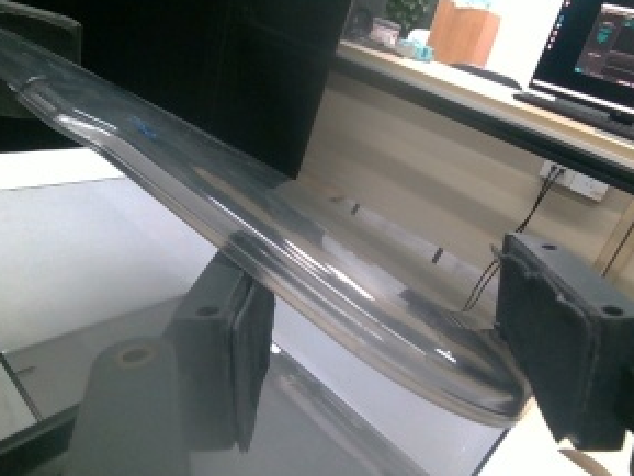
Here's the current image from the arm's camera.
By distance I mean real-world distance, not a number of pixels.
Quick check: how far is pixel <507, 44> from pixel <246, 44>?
about 3.18 meters
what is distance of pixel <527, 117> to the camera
about 1.26 meters
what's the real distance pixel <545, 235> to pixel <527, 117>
about 0.34 meters
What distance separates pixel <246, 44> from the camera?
about 1.43 meters
